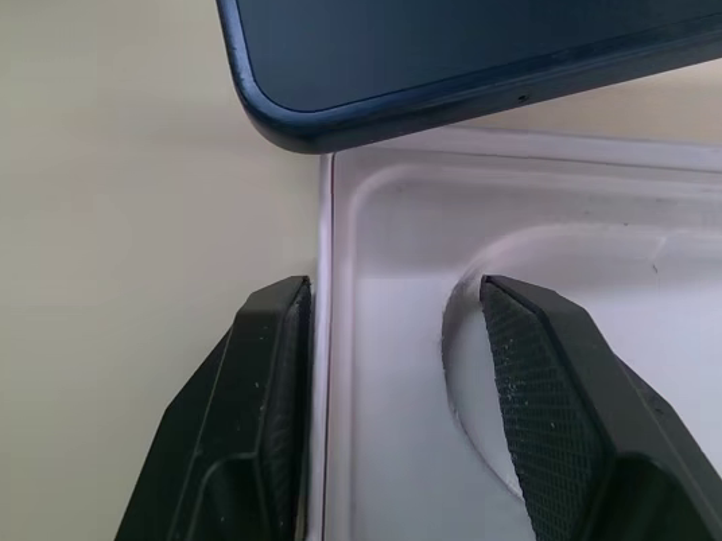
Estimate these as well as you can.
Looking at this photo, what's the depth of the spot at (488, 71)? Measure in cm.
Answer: Estimated at 7.7 centimetres.
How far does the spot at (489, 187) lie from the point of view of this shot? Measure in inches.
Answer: About 4.5 inches.
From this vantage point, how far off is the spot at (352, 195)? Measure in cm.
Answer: It's about 10.7 centimetres away.
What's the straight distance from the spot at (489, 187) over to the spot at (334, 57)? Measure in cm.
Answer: Roughly 5.0 centimetres in a straight line.
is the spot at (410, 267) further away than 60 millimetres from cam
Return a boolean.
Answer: true
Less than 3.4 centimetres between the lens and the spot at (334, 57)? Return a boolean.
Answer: false
